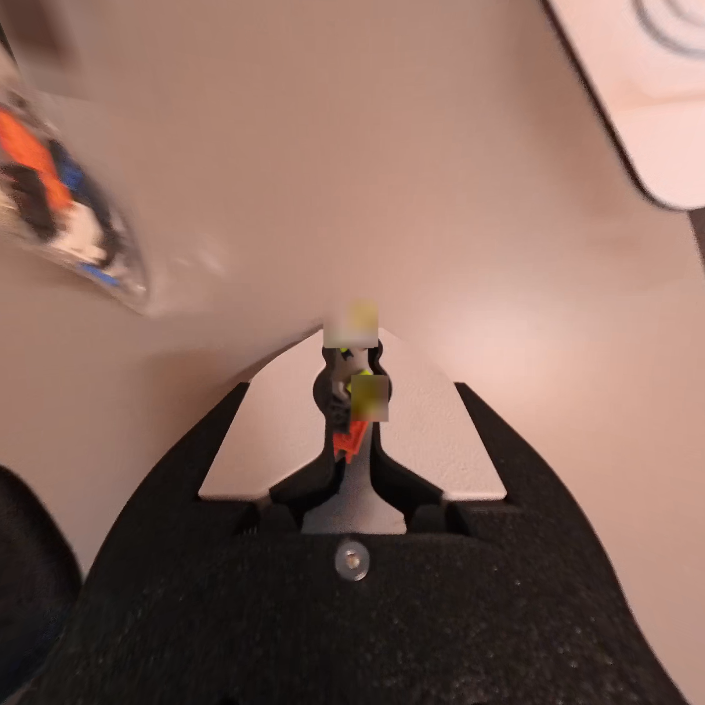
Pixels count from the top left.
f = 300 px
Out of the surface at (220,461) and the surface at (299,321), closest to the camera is the surface at (220,461).
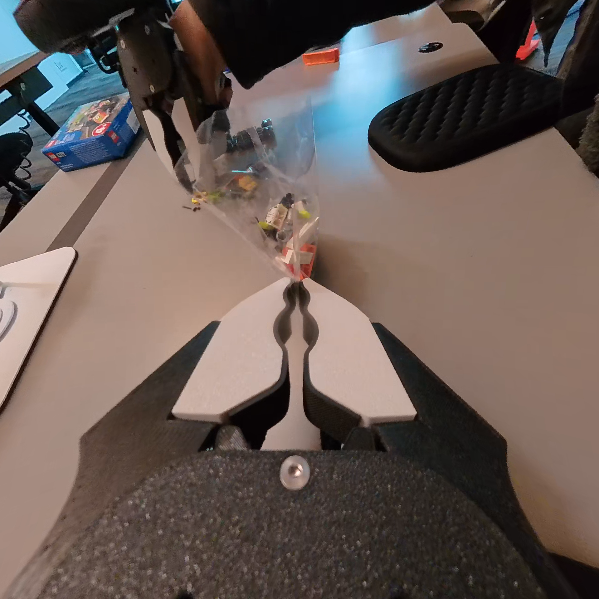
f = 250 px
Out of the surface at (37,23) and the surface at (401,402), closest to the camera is the surface at (401,402).
